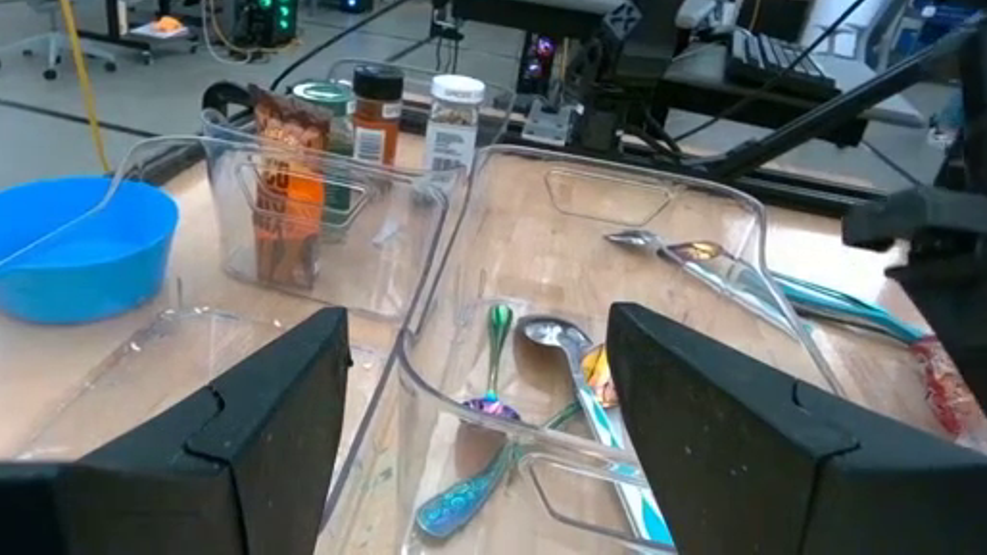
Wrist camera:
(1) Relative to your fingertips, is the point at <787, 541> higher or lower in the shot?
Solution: lower
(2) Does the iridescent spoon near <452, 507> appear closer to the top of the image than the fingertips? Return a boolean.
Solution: false
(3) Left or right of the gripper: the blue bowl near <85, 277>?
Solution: left
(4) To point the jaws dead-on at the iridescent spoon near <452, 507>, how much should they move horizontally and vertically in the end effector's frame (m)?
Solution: right 0.005 meters, down 0.153 meters
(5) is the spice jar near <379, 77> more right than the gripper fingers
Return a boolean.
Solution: false
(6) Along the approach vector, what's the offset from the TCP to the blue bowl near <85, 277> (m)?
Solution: 0.208 meters
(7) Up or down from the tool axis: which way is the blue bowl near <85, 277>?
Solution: down
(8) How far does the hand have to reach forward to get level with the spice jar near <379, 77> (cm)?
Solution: 42.5 centimeters
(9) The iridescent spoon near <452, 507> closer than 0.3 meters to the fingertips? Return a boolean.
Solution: true
